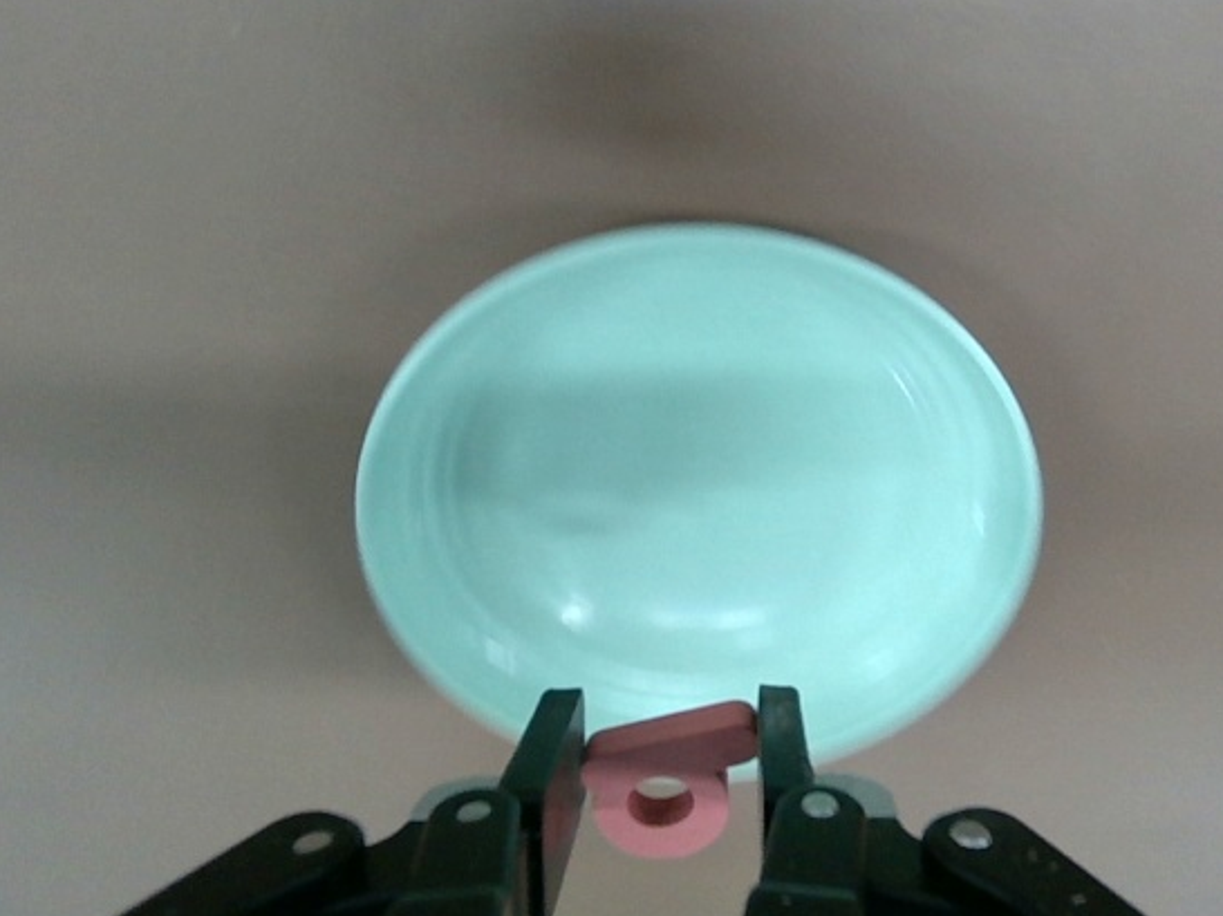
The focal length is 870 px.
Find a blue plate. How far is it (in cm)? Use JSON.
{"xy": [693, 464], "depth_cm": 26.3}
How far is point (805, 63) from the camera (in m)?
0.21
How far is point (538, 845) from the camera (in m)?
0.12
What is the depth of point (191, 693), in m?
0.31
